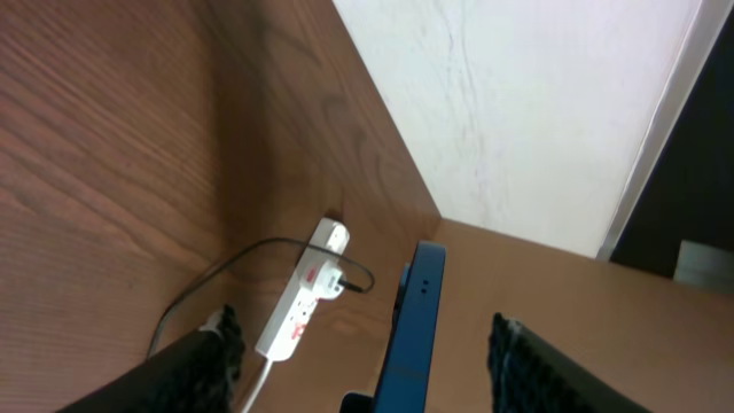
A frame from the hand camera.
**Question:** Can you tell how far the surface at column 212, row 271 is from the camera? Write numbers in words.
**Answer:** forty-one centimetres

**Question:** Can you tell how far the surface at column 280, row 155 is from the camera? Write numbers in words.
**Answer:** forty-five centimetres

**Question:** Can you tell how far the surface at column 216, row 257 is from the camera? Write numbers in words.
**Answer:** forty-one centimetres

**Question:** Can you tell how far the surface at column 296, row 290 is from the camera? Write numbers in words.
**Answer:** fifty-one centimetres

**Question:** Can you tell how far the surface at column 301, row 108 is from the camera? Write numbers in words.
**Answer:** forty-five centimetres

